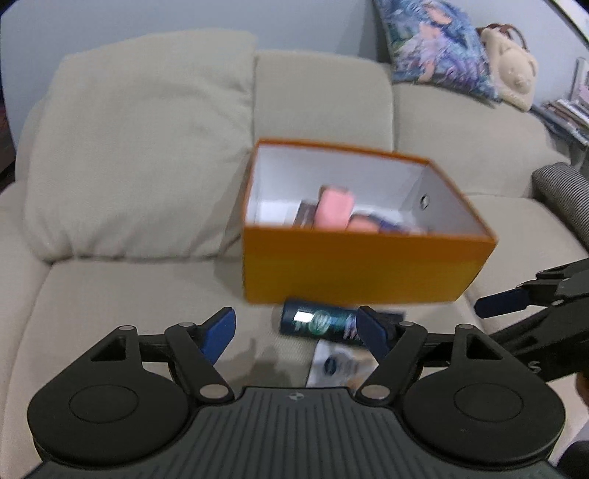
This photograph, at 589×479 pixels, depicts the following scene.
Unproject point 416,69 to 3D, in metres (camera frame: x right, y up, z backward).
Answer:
(0.272, 0.388, -0.470)

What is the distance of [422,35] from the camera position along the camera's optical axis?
43.9 cm

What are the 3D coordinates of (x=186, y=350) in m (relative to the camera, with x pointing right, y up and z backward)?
(-0.034, -0.033, -0.078)

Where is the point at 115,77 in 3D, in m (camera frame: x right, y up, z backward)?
(-0.276, 0.259, -0.297)

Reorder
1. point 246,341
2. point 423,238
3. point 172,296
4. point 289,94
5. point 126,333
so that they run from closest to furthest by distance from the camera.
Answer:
point 126,333, point 423,238, point 246,341, point 172,296, point 289,94

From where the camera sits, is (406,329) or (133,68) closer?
(406,329)

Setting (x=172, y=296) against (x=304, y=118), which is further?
(x=304, y=118)

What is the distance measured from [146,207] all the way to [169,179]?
0.046 metres

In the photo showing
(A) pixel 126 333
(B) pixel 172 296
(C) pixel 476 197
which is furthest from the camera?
(C) pixel 476 197

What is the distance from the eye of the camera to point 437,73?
467mm

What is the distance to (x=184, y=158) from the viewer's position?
326mm

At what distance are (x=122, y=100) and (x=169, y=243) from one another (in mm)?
229

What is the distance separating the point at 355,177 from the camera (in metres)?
0.423

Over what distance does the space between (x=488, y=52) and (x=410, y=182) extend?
54.9 centimetres

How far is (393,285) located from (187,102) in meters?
0.362

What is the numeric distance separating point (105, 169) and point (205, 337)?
32.8cm

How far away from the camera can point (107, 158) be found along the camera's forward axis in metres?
0.299

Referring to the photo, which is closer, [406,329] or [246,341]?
[406,329]

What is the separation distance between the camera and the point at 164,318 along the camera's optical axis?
0.276m

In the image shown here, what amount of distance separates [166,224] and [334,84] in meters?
0.421

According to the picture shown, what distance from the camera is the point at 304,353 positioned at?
0.262 metres

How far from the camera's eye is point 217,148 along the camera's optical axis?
0.349 meters

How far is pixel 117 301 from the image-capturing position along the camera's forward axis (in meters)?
0.282
